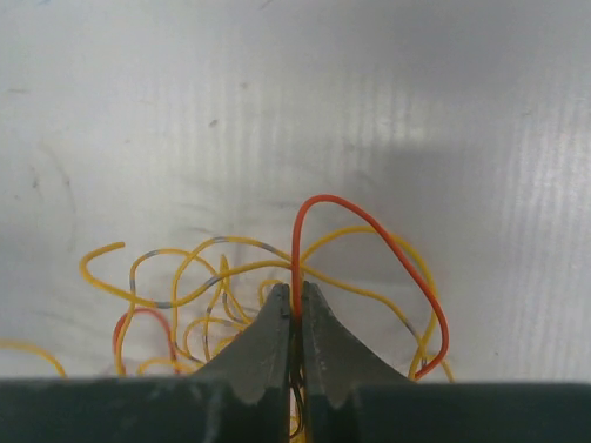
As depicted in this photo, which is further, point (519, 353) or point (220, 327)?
point (220, 327)

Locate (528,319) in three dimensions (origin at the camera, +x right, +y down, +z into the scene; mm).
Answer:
(71, 30, 137)

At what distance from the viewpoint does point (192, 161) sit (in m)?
0.161

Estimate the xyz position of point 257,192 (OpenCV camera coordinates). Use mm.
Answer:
(-13, -10, 156)

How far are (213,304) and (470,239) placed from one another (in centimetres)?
9.4

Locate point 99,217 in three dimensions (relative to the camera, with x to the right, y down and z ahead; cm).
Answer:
(-7.7, -0.1, 18.0)

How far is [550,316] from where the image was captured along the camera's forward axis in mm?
134

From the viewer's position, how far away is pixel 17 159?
0.187m

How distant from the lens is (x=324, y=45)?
139 mm

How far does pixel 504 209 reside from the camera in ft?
0.434

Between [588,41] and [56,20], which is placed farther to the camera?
[56,20]

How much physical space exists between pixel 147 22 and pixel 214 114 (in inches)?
1.50

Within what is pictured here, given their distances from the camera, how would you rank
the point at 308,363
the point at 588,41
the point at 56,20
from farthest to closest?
the point at 56,20 → the point at 588,41 → the point at 308,363

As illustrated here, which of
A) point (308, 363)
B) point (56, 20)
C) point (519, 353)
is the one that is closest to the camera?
point (308, 363)

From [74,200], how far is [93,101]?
1.57 inches

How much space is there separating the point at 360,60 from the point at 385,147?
27mm

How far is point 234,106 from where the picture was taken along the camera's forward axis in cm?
15.2

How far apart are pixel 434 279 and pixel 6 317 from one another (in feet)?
0.626

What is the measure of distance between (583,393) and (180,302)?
0.159m

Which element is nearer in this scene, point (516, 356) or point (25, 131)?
point (516, 356)

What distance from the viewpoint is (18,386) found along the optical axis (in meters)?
0.033

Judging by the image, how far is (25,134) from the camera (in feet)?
0.599

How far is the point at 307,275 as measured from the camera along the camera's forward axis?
15.7 cm
